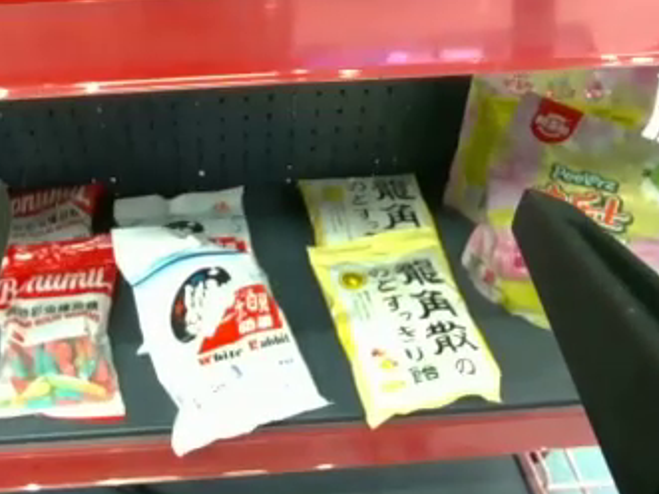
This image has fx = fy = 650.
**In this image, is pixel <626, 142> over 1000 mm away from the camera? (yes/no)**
no

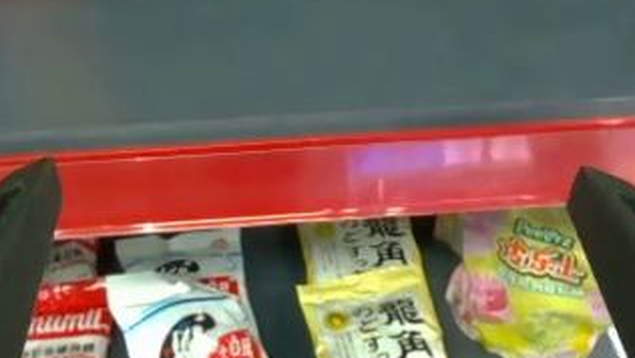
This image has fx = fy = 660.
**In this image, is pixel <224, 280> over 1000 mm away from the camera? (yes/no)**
no

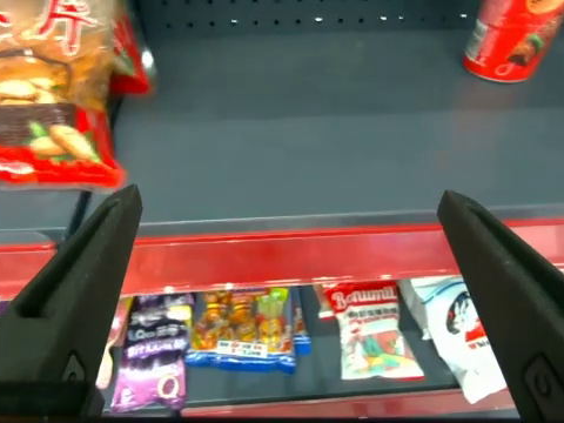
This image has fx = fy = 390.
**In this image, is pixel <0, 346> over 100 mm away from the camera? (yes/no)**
no

